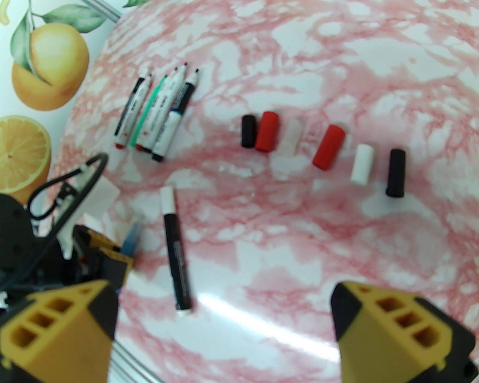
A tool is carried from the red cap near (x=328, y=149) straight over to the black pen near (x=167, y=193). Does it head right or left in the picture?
left
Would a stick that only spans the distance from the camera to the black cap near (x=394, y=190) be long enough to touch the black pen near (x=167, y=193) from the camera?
no
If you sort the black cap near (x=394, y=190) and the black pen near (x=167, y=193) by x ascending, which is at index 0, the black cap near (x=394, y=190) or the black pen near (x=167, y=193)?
the black pen
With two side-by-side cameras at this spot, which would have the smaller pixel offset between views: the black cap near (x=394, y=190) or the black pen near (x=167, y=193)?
the black pen
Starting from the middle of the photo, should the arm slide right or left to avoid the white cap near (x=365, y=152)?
left
